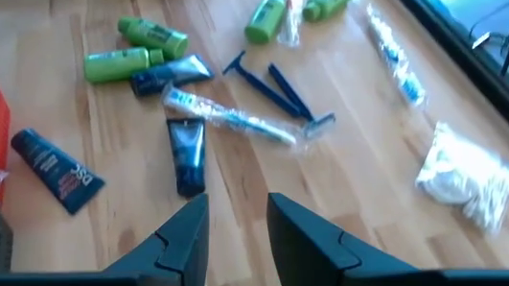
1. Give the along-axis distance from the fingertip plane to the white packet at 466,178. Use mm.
Something like 192 millimetres.
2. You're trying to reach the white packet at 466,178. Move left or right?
I'm going with right.
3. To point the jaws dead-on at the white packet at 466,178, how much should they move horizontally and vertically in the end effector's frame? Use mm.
Move the gripper 252 millimetres right and 84 millimetres down.
